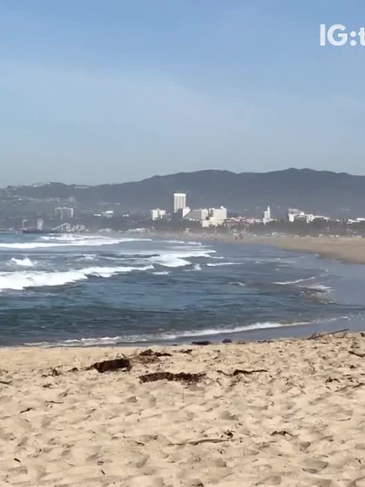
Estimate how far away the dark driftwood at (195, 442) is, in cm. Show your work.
Endpoints: (172, 445), (232, 432)
Physical span ~ 38.9 cm
Apparent span = sqrt((232 - 172)**2 + (445 - 432)**2) = 61 px
Focal length ~ 850 px
Depth = focal length * physical span / apparent span = 850 * 38.9 / 61 = 542.0 cm
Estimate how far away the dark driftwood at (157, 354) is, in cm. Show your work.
Endpoints: (139, 353), (171, 354)
Physical span ~ 36.8 cm
Apparent span = sqrt((171 - 139)**2 + (354 - 353)**2) = 32 px
Depth = focal length * physical span / apparent span = 850 * 36.8 / 32 = 977.5 cm
